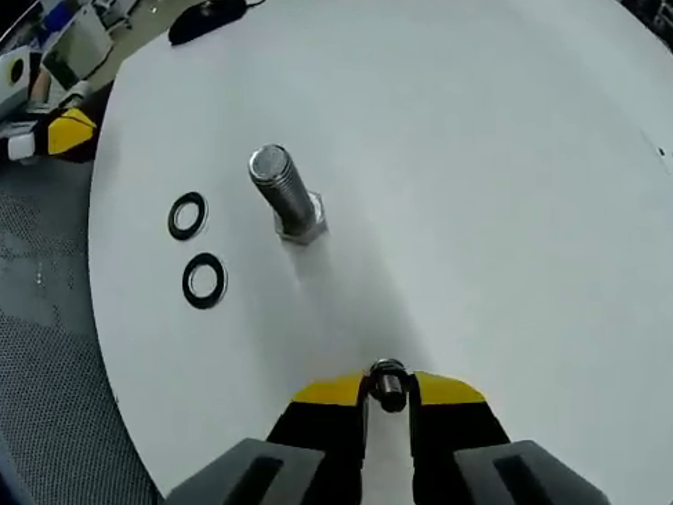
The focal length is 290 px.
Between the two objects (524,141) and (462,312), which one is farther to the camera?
(524,141)

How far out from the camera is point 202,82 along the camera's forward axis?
23.6 cm

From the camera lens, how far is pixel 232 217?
0.186m

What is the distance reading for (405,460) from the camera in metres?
0.134

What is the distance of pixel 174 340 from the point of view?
17.0cm

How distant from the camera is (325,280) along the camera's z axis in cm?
16.7

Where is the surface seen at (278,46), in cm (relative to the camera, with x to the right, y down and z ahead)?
(-6.6, -20.5, 23.6)

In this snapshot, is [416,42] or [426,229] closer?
[426,229]

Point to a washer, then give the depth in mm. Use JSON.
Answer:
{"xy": [389, 382], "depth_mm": 115}

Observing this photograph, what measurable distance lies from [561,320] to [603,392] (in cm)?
7.3

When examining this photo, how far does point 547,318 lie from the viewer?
143 mm

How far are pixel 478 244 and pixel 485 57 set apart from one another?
19.6 cm

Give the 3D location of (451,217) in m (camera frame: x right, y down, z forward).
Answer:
(0.070, -0.022, 0.168)

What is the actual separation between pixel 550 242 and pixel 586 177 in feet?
0.255

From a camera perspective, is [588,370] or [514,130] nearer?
[588,370]

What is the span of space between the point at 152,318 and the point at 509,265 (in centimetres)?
24.2

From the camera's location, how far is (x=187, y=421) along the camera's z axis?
0.154m

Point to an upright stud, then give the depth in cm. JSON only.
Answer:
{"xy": [285, 192], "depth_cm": 12.4}

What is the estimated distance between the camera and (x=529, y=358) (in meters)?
0.139
